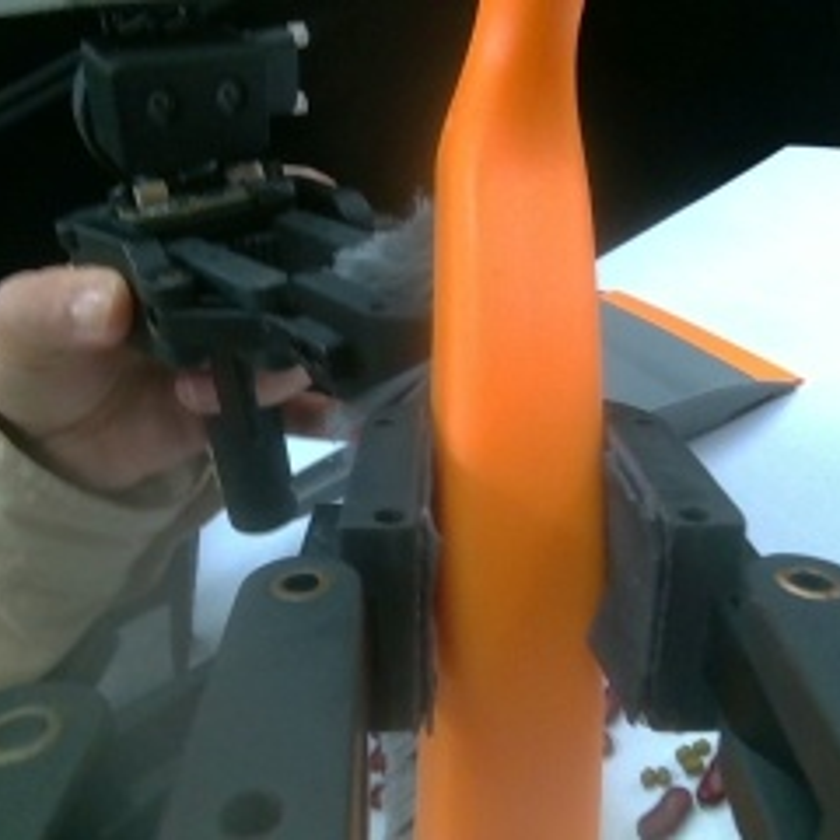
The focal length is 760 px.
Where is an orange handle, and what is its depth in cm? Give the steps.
Position in the image: (509, 750)
Opposite edges: (434, 418), (599, 421)
Size in the image = √((599 − 434)² + (421 − 418)²) = 165 px
Real size ≈ 2.0 cm
Depth = focal length × real size / size in the image = 760 × 2.0 / 165 = 9.2 cm
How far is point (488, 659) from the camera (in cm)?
8.6
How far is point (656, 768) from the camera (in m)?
0.217
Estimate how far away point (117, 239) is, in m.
0.182
